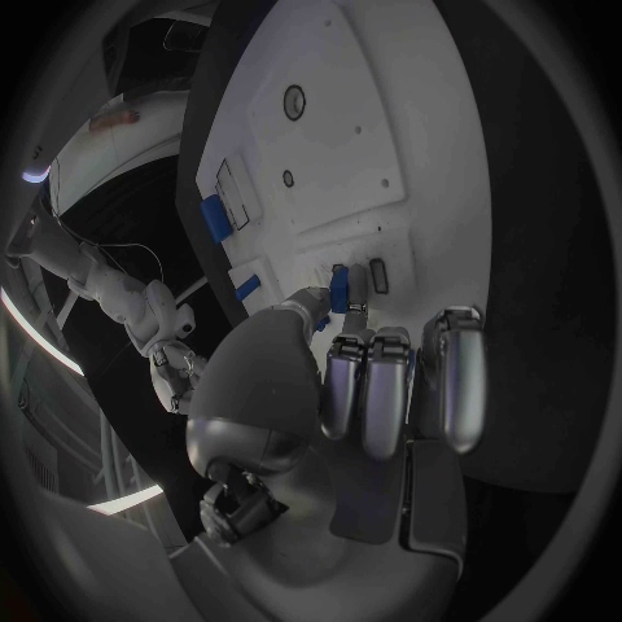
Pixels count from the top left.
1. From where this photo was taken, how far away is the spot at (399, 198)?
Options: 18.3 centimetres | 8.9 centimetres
8.9 centimetres
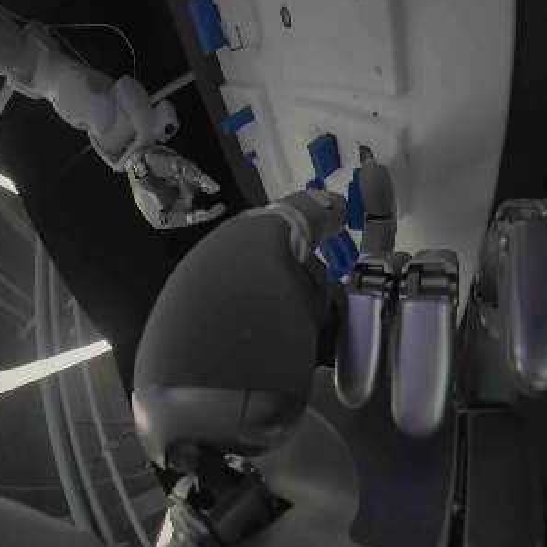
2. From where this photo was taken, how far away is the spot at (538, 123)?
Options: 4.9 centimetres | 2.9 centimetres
4.9 centimetres
